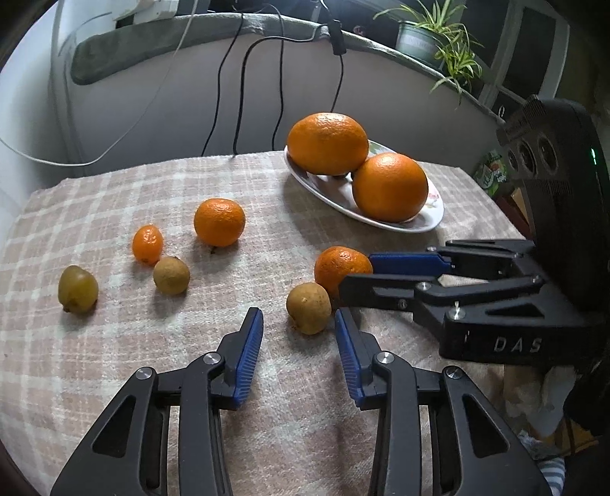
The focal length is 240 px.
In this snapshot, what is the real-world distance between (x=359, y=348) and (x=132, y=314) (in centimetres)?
13.6

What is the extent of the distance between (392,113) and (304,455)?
566 millimetres

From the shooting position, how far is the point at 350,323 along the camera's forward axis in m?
0.104

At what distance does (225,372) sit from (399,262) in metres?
0.125

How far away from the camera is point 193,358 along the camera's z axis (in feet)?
0.373

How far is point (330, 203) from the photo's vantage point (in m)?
0.171

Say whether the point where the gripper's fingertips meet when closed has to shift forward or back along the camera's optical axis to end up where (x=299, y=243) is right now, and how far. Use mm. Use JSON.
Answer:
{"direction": "forward", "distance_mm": 54}

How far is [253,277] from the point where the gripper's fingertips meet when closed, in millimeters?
46

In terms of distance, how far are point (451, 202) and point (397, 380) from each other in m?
0.335

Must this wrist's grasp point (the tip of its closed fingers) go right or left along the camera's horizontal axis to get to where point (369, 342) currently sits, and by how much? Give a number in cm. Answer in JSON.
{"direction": "right", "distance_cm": 2.9}

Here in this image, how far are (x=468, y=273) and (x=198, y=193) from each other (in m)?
0.233

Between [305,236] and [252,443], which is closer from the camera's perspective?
[252,443]

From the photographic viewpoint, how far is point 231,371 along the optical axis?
2.80 inches

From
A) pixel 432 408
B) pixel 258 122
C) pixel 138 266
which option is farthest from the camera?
pixel 258 122

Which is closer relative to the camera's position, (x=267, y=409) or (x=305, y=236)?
(x=267, y=409)

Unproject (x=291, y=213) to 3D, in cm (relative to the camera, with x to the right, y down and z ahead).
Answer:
(-0.8, -3.6, 20.6)

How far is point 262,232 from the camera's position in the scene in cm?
18.5

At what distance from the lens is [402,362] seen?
0.238 ft

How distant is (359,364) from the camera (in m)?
0.075

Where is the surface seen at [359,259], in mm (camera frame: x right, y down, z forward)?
(36, 3, 140)

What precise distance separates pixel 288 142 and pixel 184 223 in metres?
0.113

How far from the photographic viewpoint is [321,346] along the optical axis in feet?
0.442

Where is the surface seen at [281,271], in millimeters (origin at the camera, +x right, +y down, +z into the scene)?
(-14, 12, 166)

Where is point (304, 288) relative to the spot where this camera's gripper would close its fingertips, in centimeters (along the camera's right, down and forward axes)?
(0.2, -1.5, 0.2)

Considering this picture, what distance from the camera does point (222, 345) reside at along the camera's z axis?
86 mm

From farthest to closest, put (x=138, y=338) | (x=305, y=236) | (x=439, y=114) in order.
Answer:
(x=439, y=114) → (x=305, y=236) → (x=138, y=338)

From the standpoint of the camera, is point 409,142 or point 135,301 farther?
point 409,142
